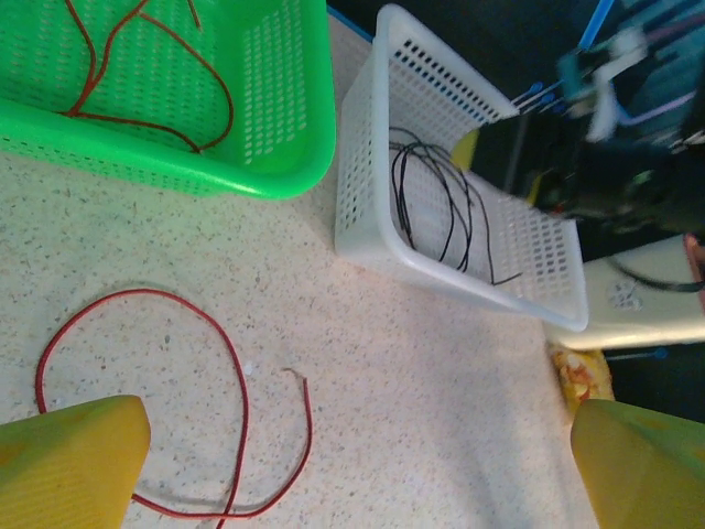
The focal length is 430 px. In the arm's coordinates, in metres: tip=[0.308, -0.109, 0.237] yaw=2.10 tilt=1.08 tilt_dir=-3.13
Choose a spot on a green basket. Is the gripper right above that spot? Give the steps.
Green basket: pixel (165, 154)
Going straight down, the gripper lands at: (99, 432)
Gap right in the image ≈ -0.021 m (as if seen from straight overhead; perspective puts the point's pixel right of the landing spot)
Gap up in the image ≈ 0.129 m
Image right, in the arm's axes = (cos(yaw), sin(yaw)) = (cos(2.10), sin(2.10)) = (-0.505, 0.863)
Image up, in the arm's axes = (-sin(yaw), cos(yaw)) = (-0.863, -0.505)
Move = gap right × image right + gap up × image up = -0.021 × (-0.505, 0.863) + 0.129 × (-0.863, -0.505) = (-0.101, -0.083) m
Goal = tip + move = (0.308, -0.109) + (-0.101, -0.083) = (0.207, -0.192) m
Distance to move = √((-0.101)² + (-0.083)²) = 0.131 m
Lined up (within 0.02 m)? 0.131 ≥ 0.02, so no
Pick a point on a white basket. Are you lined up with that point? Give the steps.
White basket: pixel (370, 187)
Going straight down, the gripper lands at: (99, 432)
Gap right in the image ≈ 0.133 m
Gap up in the image ≈ 0.180 m
Image right, in the arm's axes = (cos(yaw), sin(yaw)) = (cos(2.10), sin(2.10)) = (-0.505, 0.863)
Image up, in the arm's axes = (-sin(yaw), cos(yaw)) = (-0.863, -0.505)
Move = gap right × image right + gap up × image up = 0.133 × (-0.505, 0.863) + 0.180 × (-0.863, -0.505) = (-0.223, 0.024) m
Goal = tip + move = (0.308, -0.109) + (-0.223, 0.024) = (0.085, -0.085) m
Distance to move = √((-0.223)² + 0.024²) = 0.224 m
Lined up (within 0.02 m)? 0.224 ≥ 0.02, so no
